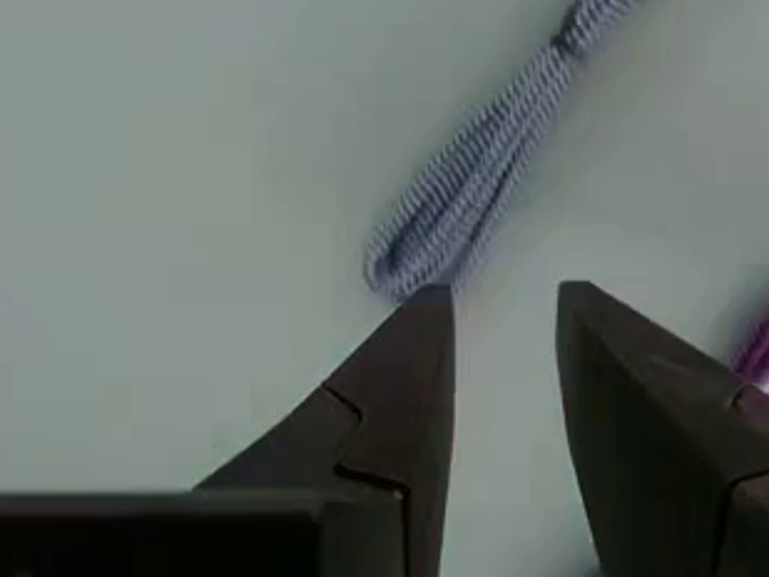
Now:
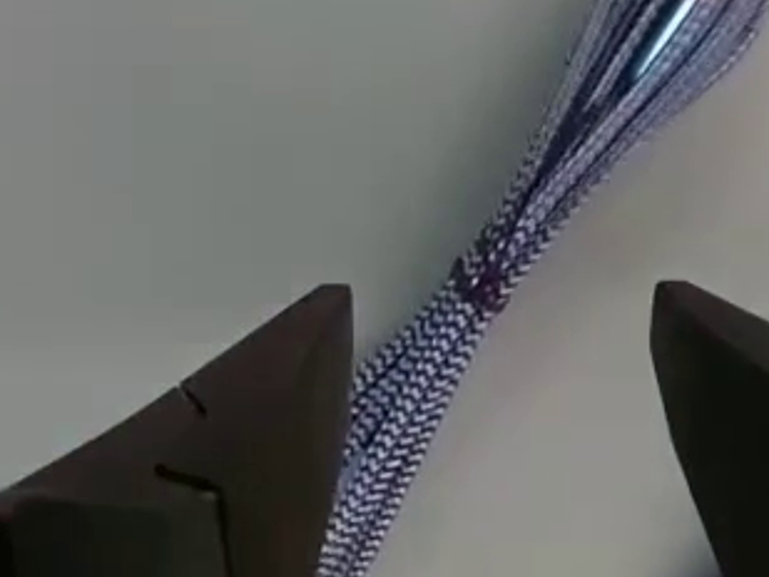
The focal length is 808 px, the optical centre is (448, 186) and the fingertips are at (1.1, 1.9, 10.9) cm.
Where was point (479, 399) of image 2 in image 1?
[583, 117]
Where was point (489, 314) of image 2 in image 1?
[581, 61]
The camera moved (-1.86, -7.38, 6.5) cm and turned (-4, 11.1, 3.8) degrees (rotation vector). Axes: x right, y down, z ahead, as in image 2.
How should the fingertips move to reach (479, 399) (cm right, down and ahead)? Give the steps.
Match in image 1: (583, 117)
Lens distortion: small
With the camera's turn undone = (583, 117) rotated by (4, -11.1, -3.8) degrees = (419, 57)
Disparity in y = 57 − 399 = -342 px
Pixels from centre = 57 − 186 = -129 px
Depth = (focal length × move down − pixels from centre × move ahead) / disparity = (808 × (-7.38) − (-129) × 6.5) / (-342) = (-5963.04 − (-838.5)) / (-342) = -5124.54 / (-342) = 15.0 cm
Right of the camera = (x − centre x) × depth / focal length = (479 − 448) × 15.0 / 808 = 0.6 cm
Down from the camera = (y − centre y) × depth / focal length = (399 − 186) × 15.0 / 808 = 4.0 cm
From the fingertips = (right, down, depth) − fingertips = (0.6, 4.0, 15.0) − (1.1, 1.9, 10.9) = (-0.5, 2.1, 4.1) cm
Between the fingers? no
